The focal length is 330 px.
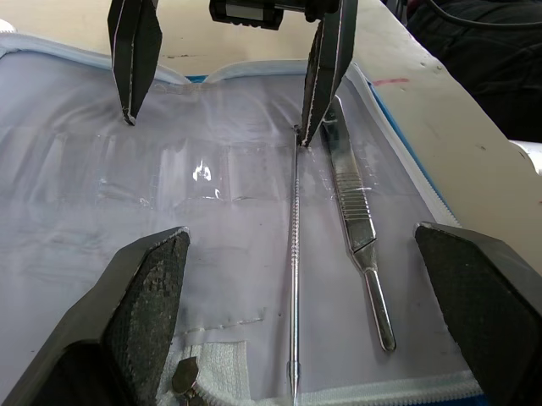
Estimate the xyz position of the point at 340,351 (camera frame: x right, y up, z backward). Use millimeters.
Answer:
(17, -37, -81)

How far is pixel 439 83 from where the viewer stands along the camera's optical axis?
17.7cm

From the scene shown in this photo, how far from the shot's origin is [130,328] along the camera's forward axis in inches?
2.41

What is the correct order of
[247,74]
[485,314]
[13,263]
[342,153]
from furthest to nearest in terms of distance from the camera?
[247,74]
[342,153]
[13,263]
[485,314]

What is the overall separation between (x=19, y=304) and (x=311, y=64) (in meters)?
0.12

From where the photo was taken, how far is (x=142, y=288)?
0.07 m

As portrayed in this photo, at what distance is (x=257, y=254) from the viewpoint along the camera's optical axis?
0.10m

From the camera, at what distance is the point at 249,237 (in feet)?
0.34

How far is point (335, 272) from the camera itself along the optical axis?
95mm

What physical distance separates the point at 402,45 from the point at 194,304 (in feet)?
0.67

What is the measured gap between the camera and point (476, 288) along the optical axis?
0.231 feet

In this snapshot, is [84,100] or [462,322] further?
[84,100]

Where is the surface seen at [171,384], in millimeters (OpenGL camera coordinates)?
(-23, -42, -76)

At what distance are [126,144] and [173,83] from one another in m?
0.04

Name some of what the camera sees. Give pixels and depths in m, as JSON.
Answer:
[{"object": "flat handle", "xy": [360, 238], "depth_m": 0.101}, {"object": "long thin probe", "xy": [294, 280], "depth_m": 0.093}]

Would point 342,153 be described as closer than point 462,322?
No

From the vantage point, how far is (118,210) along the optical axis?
0.11 metres

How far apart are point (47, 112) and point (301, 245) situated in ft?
0.38
